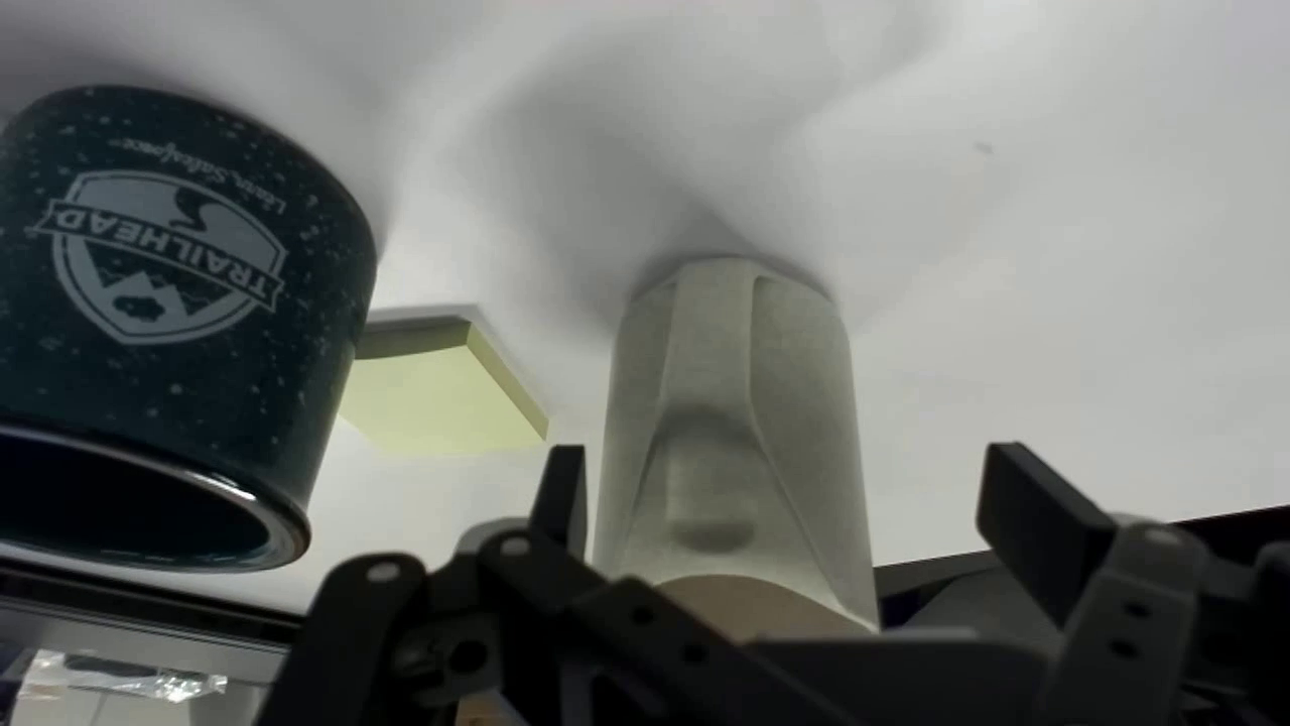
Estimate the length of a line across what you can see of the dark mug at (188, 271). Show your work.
True span ≈ 12.6 cm
Edges: (188, 99), (188, 570)
Span in the image = 570 − 99 = 471 px
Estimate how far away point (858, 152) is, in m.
0.184
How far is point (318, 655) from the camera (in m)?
0.090
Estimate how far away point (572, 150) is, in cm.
18.7
